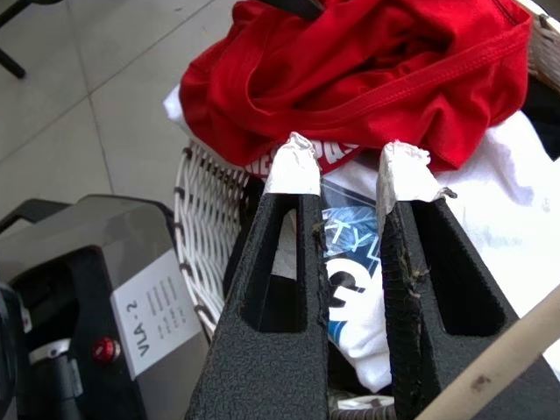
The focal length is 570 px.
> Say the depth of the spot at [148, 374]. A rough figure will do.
Approximately 574 mm.
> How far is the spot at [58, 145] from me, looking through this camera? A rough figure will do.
Approximately 1233 mm.
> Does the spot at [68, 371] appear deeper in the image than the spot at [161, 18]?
No.
